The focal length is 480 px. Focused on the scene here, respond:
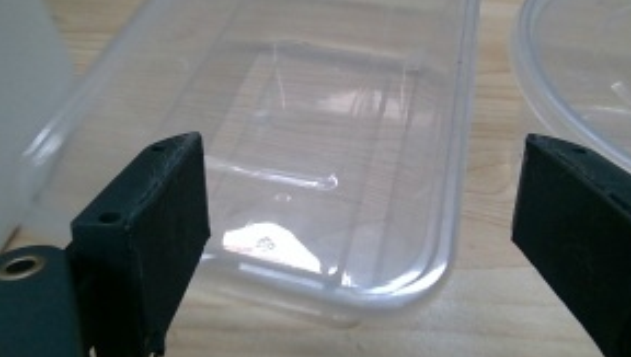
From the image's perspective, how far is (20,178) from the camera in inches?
7.30

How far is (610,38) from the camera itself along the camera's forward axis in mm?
243

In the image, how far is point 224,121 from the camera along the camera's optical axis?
21.8cm

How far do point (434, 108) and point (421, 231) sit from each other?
2.58 inches

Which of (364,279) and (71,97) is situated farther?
(71,97)

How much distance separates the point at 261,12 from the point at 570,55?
0.545ft

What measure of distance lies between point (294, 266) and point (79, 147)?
0.113 meters

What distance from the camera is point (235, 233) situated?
18.5cm

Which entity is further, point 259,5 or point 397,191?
point 259,5

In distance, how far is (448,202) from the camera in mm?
189

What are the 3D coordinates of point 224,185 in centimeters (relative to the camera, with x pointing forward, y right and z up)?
(19.8, -3.7, -0.3)

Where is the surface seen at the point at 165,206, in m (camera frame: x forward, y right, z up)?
(0.081, -0.025, -0.005)

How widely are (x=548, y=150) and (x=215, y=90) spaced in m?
0.172

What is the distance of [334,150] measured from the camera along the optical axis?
207mm

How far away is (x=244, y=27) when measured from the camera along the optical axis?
25.7 cm

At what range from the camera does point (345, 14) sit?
0.262 m

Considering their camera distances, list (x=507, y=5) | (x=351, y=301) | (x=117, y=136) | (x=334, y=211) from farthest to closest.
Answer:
(x=507, y=5) → (x=117, y=136) → (x=334, y=211) → (x=351, y=301)

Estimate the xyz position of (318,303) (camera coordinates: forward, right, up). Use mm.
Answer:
(168, 1, -43)

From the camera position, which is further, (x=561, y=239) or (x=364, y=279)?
(x=364, y=279)

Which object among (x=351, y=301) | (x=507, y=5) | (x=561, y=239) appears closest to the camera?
(x=561, y=239)

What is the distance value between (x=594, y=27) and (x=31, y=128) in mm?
274

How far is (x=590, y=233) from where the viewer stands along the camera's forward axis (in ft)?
0.259
